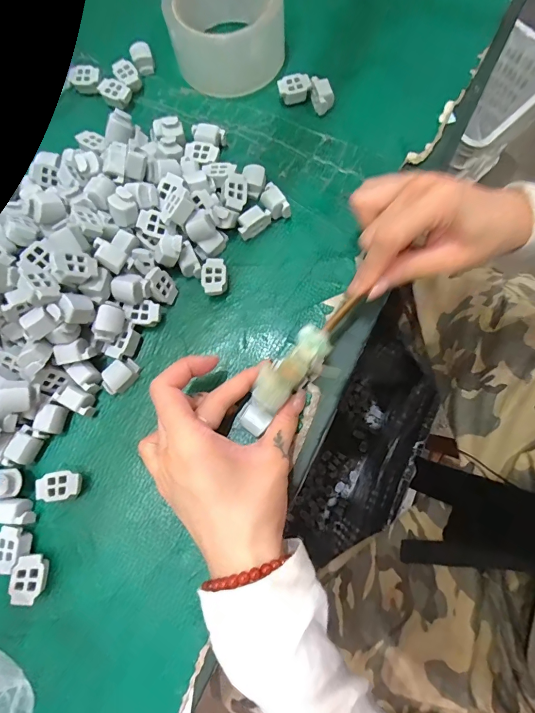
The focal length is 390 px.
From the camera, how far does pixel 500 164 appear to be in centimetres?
128.6

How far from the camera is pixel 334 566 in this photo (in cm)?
50.0

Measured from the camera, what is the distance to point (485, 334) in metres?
0.48

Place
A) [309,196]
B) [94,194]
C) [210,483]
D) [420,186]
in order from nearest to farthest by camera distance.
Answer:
[210,483] < [420,186] < [94,194] < [309,196]

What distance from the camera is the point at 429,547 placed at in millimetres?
440

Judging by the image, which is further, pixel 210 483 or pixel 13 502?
pixel 13 502

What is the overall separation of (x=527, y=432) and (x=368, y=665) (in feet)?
0.98

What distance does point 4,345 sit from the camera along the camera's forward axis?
0.27 m

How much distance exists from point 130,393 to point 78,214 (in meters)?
0.13

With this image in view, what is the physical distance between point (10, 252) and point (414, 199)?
26.0 cm

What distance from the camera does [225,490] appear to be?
0.685 ft

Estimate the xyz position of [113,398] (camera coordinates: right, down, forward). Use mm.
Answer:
(-111, 31, 282)

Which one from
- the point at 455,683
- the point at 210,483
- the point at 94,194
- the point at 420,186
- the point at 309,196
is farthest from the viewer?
the point at 455,683

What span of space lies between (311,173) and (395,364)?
0.68 m

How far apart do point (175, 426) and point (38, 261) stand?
0.15 meters

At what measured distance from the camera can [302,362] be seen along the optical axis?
0.830 feet

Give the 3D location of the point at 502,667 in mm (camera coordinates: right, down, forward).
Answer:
(216, 287, 360)

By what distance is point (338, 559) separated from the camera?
50.4 cm

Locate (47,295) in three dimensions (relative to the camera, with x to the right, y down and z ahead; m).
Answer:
(-0.135, -0.037, 0.240)

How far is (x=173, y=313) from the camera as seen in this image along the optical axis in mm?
295

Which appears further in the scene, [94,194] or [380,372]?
[380,372]

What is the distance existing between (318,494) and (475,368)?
598mm

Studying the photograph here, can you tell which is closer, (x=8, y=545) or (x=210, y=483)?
(x=210, y=483)
